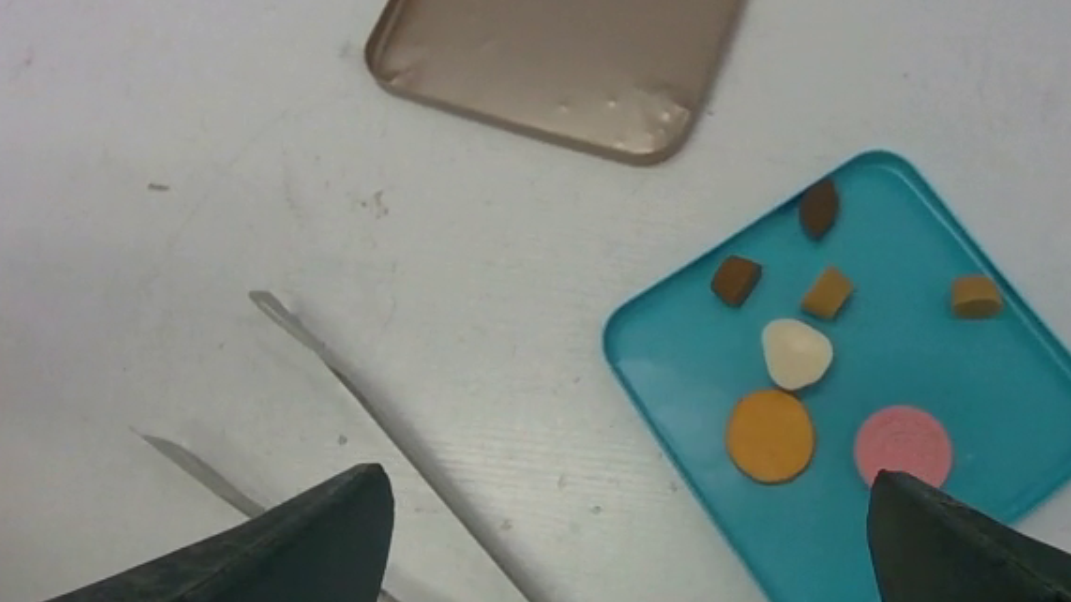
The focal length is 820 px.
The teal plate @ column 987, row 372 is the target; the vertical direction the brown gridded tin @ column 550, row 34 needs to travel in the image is down.
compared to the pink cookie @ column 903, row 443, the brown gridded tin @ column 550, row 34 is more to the left in this shot.
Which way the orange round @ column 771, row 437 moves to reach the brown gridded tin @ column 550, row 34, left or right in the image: left.
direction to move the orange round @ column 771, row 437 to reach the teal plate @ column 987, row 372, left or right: right
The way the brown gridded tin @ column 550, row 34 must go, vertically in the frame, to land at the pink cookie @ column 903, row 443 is down.
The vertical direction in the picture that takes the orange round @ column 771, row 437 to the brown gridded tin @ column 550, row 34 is up.
